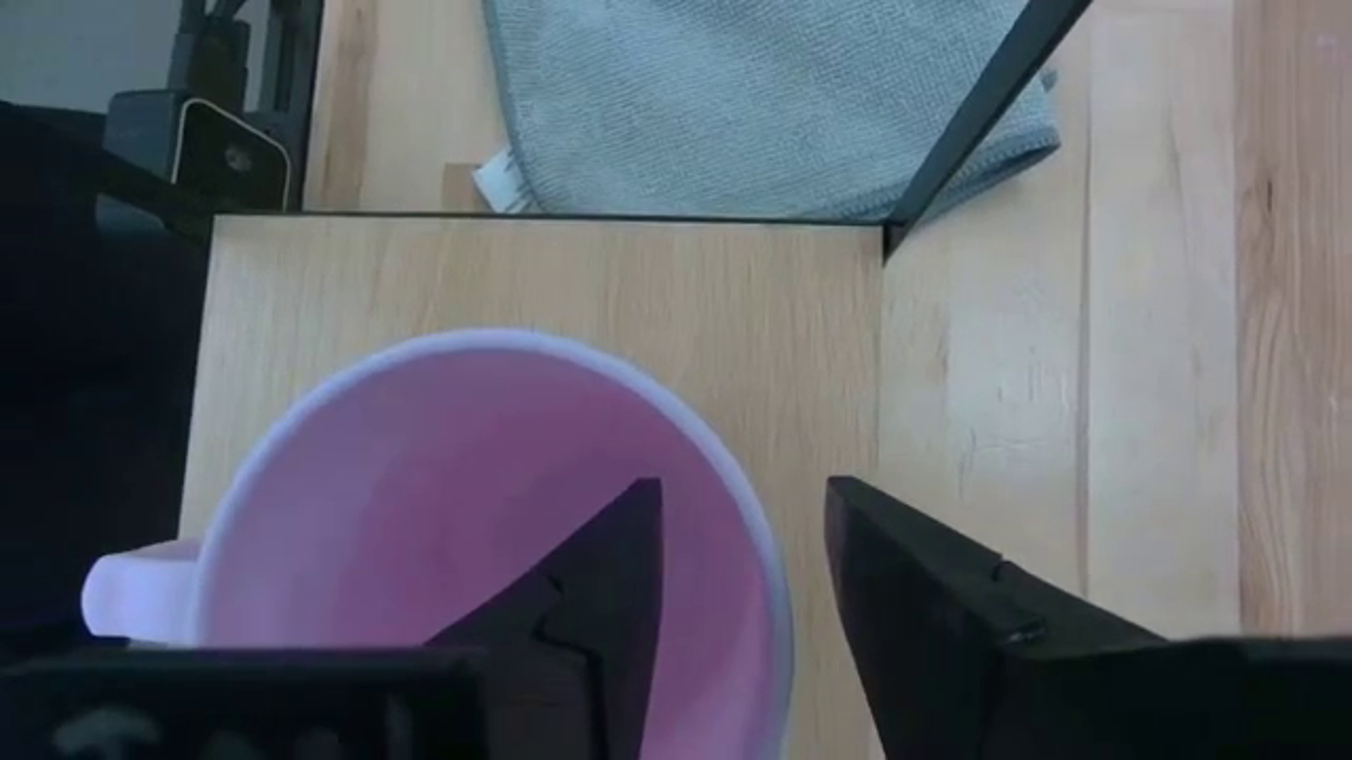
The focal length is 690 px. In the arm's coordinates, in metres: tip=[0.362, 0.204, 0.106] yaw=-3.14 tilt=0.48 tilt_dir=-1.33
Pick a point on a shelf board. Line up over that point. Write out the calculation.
Shelf board: at (529, 275)
Spot straight below the gripper: (752, 482)
Offset right in the image ≈ -0.062 m
Offset up in the image ≈ 0.057 m
Image right, in the arm's axes = (cos(yaw), sin(yaw)) = (cos(-3.14), sin(-3.14)) = (-1.000, -0.002)
Image up, in the arm's axes = (-sin(yaw), cos(yaw)) = (0.002, -1.000)
Move = offset right × image right + offset up × image up = -0.062 × (-1.000, -0.002) + 0.057 × (0.002, -1.000) = (0.062, -0.057) m
New position = tip + move = (0.362, 0.204) + (0.062, -0.057) = (0.424, 0.147) m
Length of the move = √(0.062² + (-0.057)²) = 0.084 m
Lined up before the move (within 0.02 m)? 0.084 ≥ 0.02, so no
